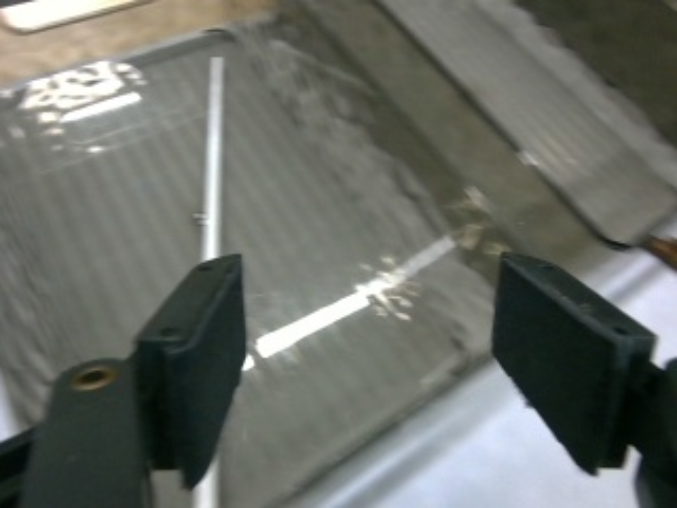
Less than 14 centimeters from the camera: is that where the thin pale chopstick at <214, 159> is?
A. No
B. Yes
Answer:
A
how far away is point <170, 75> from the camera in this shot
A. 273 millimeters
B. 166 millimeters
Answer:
A
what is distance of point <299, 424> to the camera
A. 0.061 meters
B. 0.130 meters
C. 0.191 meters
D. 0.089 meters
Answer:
C
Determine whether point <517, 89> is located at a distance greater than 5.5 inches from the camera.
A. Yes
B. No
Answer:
A
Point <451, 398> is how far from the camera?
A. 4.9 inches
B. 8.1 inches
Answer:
B
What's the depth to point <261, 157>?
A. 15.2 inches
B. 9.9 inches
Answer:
B
